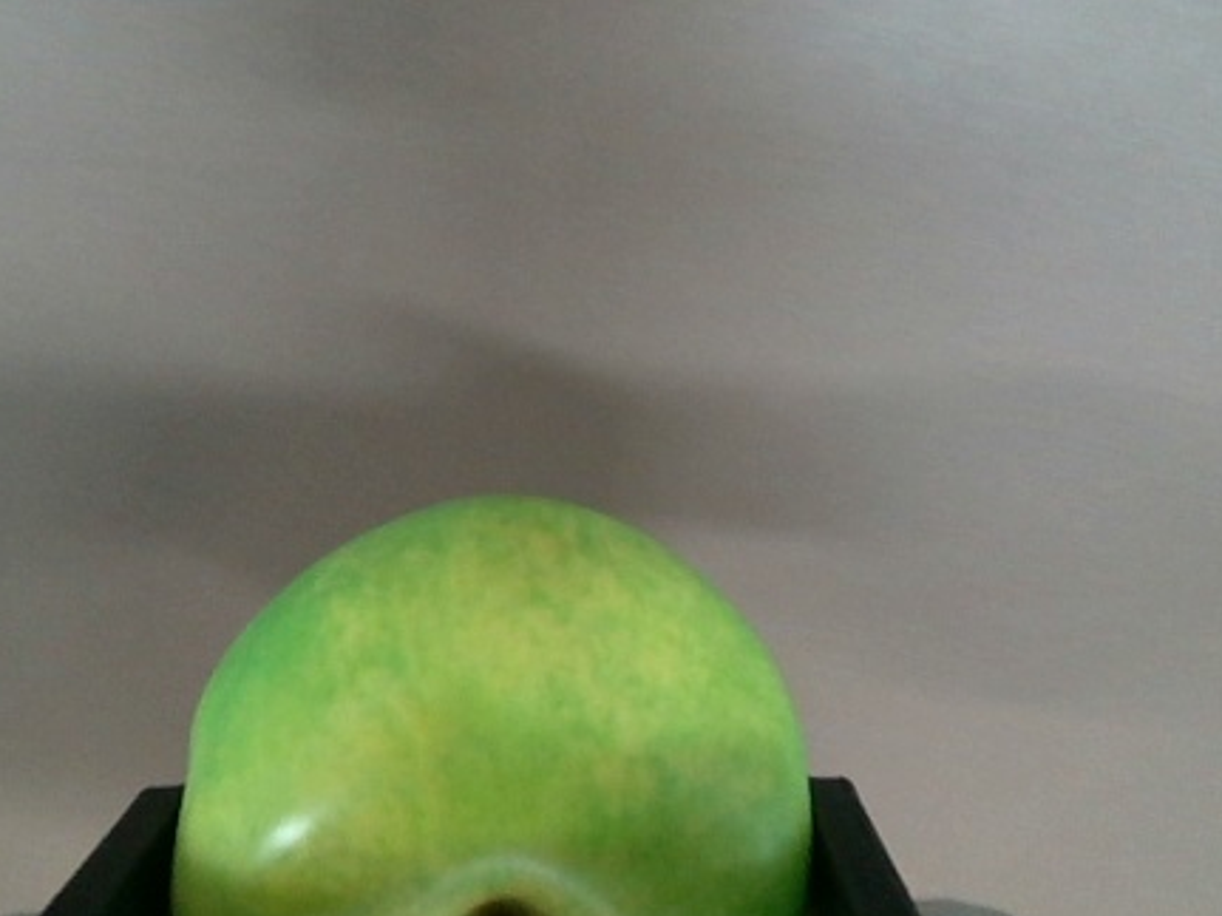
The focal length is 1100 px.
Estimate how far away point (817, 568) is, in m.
0.26
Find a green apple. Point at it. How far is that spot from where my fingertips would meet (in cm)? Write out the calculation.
Where the fingertips would meet: pixel (498, 809), depth: about 16.4 cm
Green apple: pixel (497, 803), depth: about 11.2 cm
Forward = object depth - fingertip depth = 11.2 - 16.4 = -5.2 cm
Right of the fingertips: about 0.3 cm
Down from the fingertips: about -1.9 cm
Total distance = sqrt(forward^2 + right^2 + down^2) = sqrt((-5.2)^2 + 0.3^2 + (-1.9)^2) = 5.5 cm
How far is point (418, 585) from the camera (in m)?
0.12
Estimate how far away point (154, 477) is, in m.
0.27
